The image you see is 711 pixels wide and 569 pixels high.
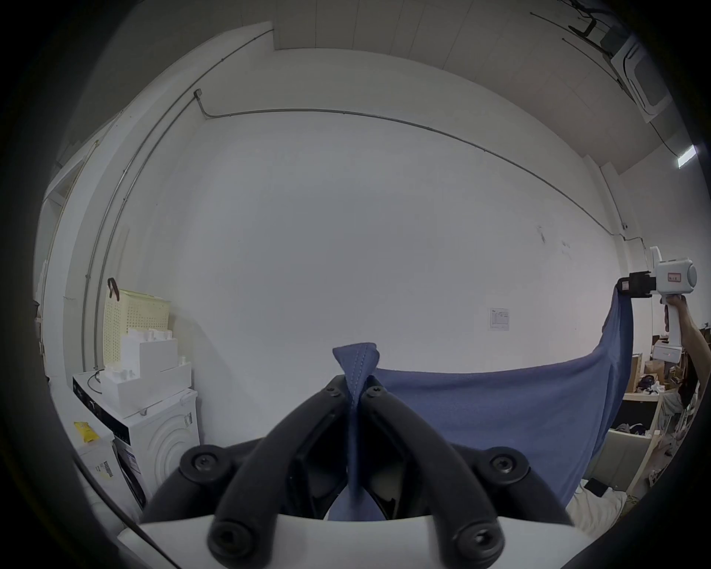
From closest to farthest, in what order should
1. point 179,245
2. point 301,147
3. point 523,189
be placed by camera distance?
point 179,245, point 301,147, point 523,189

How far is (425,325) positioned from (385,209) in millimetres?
782

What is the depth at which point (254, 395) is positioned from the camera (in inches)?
40.02

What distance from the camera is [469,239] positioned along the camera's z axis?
1369 mm

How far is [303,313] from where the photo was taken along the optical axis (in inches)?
44.69

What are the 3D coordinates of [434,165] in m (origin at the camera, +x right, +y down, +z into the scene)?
(0.654, -0.994, 1.487)

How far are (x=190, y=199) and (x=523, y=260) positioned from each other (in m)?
2.723

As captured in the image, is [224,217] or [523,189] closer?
[224,217]

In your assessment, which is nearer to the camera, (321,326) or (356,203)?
(321,326)

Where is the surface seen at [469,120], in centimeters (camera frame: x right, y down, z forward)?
(127.9, -185.8, 165.4)

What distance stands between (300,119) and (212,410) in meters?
2.314

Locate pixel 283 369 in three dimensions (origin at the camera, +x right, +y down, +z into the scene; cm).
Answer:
(-40.4, 47.1, 106.7)

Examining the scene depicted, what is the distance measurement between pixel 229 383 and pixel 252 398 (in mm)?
161

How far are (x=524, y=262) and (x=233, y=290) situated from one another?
2185 millimetres

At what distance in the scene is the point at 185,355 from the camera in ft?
3.283

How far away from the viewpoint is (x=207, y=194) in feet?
3.956

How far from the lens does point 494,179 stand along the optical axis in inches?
62.23

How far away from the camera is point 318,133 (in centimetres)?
140.0

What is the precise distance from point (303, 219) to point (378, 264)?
0.544 m

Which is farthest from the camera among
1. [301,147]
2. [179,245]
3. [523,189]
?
[523,189]

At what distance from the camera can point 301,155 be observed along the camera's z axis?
1.336m

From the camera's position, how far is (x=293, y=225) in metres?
1.222

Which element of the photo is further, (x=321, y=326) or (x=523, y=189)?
(x=523, y=189)
